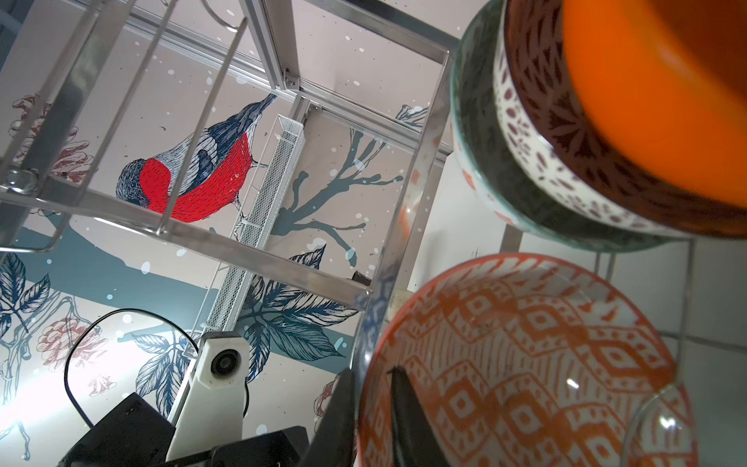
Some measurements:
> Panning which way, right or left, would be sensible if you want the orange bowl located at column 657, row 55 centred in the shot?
Right
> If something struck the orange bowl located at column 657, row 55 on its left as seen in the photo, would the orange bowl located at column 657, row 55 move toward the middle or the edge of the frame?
The edge
